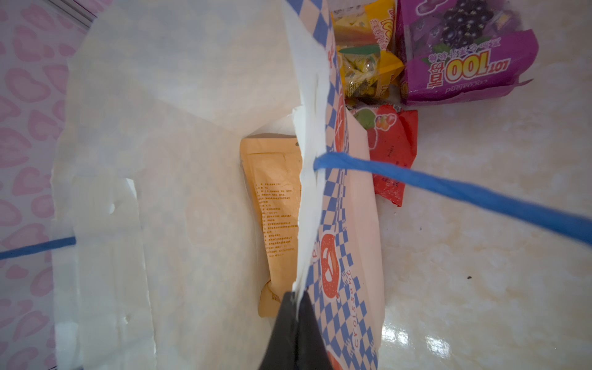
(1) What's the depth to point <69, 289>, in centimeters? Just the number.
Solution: 16
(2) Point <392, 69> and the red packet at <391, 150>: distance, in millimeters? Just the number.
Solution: 108
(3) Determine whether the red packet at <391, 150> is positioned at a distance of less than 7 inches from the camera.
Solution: No.
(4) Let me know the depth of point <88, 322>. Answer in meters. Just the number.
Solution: 0.17
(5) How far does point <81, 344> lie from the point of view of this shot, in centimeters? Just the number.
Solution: 17
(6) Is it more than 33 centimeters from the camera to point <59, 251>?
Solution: No.
